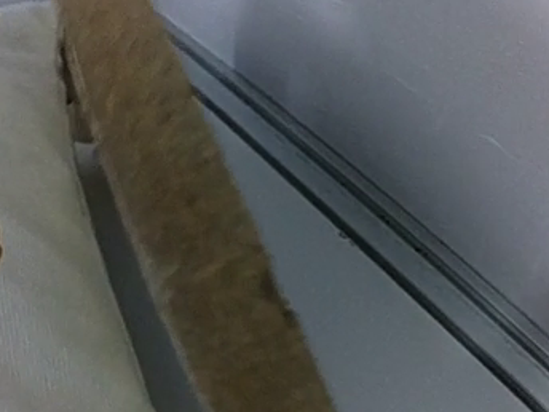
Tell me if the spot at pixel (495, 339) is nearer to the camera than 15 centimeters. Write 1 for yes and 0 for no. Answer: 0
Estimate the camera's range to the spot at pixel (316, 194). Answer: Estimated at 38.9 centimeters.
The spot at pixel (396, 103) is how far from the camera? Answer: The depth is 32.8 centimeters.
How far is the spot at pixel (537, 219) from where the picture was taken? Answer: 27.7 centimeters or so.
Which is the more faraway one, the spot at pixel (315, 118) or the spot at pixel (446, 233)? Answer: The spot at pixel (315, 118) sits farther back.
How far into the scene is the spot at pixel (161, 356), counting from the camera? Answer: The camera is 31.0 centimeters from the spot at pixel (161, 356).
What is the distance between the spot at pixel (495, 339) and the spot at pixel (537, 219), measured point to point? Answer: Best guess: 8.0 centimeters.
